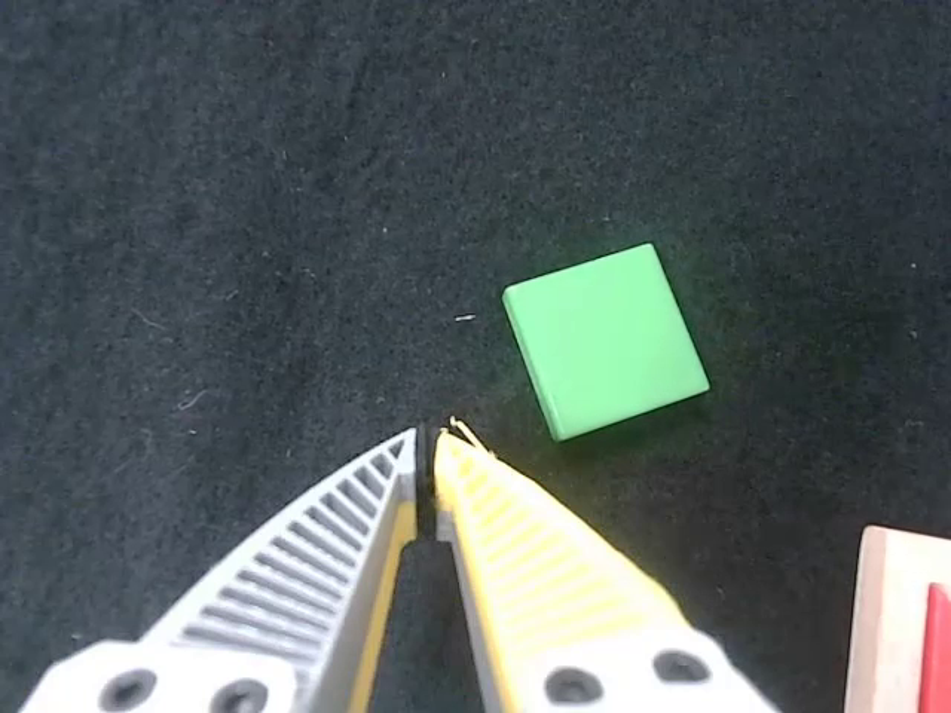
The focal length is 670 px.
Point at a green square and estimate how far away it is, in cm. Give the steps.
Position in the image: (605, 339)
Edges: (526, 367), (681, 313)
Apparent span = √((681 - 526)² + (367 - 313)²) = 164 px
True span ≈ 3.5 cm
Depth = focal length · true span / apparent span = 670 · 3.5 / 164 = 14.3 cm
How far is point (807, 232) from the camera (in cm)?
16.1
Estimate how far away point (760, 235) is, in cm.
16.0
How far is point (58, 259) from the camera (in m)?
0.150
